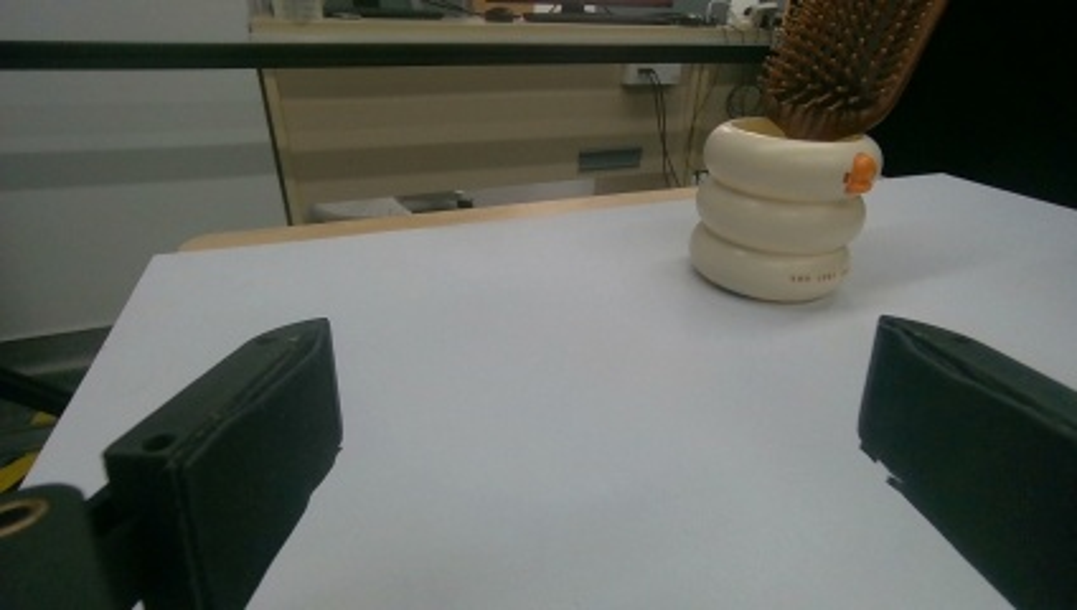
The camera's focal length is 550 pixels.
1. How far away from the viewer does the brush @ (839, 67) sit?
About 12.2in
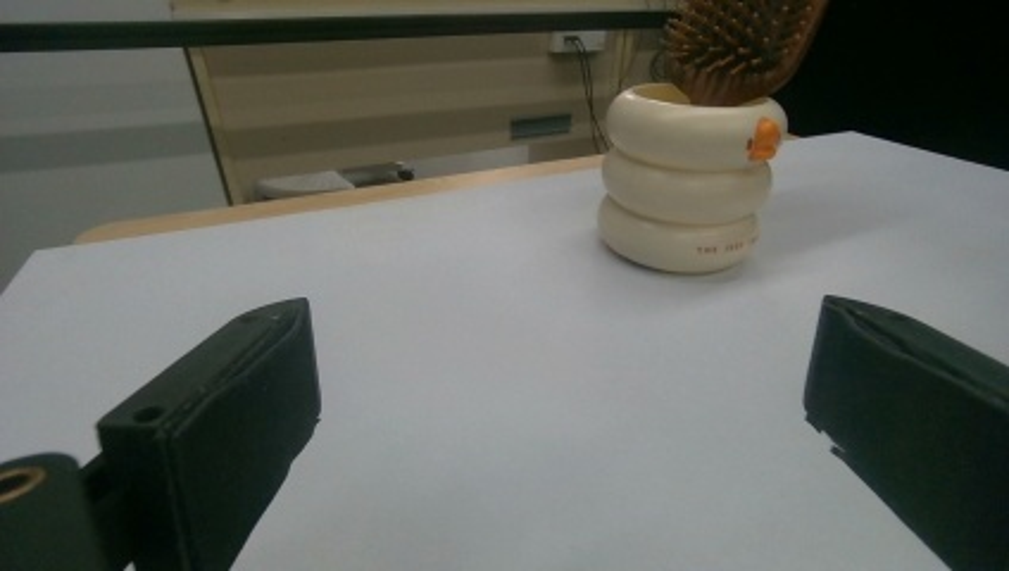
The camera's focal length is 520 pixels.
2. How far away from the viewer does the brush @ (736, 41) sit?
About 11.1in
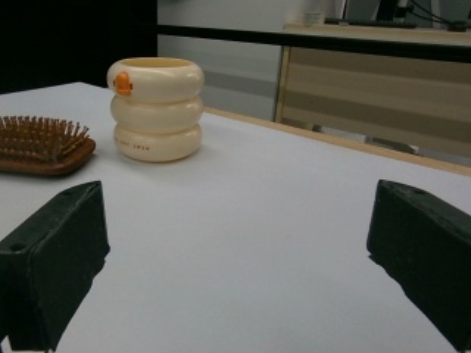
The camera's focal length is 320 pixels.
3. How far away from the viewer does the cream holder @ (155, 84) sit?
About 12.2in
